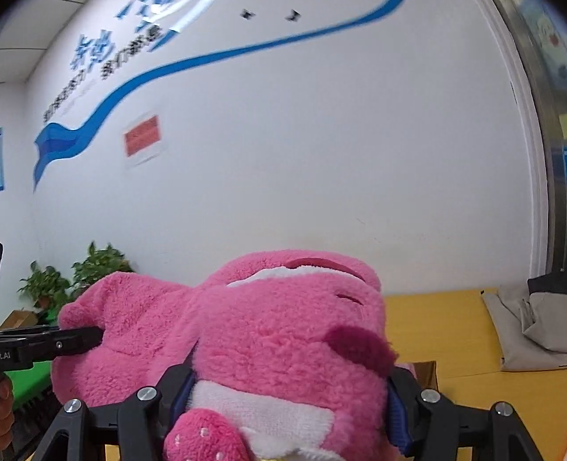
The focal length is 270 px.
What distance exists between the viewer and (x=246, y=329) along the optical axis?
3.19 inches

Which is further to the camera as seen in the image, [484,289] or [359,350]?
[484,289]

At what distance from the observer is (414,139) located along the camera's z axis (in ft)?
2.36

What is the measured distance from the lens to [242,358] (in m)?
0.07

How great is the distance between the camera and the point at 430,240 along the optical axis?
2.511 ft

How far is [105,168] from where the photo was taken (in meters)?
1.16

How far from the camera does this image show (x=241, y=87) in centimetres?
85.6

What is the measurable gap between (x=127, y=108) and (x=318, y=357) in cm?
137.3

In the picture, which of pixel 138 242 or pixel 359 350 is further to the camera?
pixel 138 242

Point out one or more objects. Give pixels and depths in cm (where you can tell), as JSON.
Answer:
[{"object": "blue ribbon design", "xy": [217, 55], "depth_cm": 85.5}, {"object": "folded grey cloth bag", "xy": [553, 331]}, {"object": "white muzzle", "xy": [262, 405], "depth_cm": 6.2}, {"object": "dark nose", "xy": [358, 345], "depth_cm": 7.3}]

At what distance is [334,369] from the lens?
0.07 metres

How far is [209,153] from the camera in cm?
94.9

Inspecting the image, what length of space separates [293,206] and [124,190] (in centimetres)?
83.8

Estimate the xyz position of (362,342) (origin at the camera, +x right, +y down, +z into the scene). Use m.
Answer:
(0.024, 0.033, 0.074)

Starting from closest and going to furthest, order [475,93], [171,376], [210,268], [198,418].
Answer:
1. [198,418]
2. [171,376]
3. [475,93]
4. [210,268]

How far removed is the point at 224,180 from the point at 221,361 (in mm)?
926

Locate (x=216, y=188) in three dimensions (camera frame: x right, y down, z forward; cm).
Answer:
(-24.5, -15.7, 96.9)

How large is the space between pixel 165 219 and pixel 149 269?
0.29m
